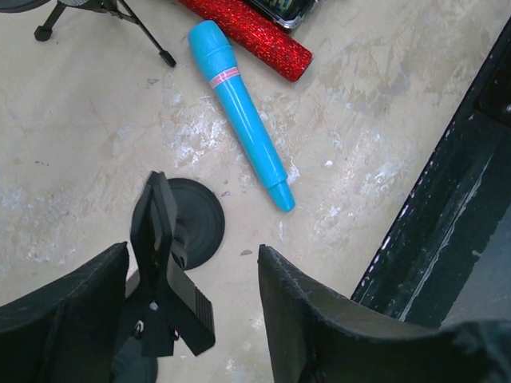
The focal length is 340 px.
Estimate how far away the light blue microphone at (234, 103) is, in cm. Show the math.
Real size ≈ 22.9 cm
Endpoints: (200, 23), (281, 209)
Apparent size = √((281 - 200)² + (209 - 23)²) = 203 px
Depth = focal length · real size / apparent size = 340 · 22.9 / 203 = 38.4 cm
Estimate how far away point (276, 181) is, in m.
0.389
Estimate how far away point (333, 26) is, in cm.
42.5
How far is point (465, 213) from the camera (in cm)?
42.0
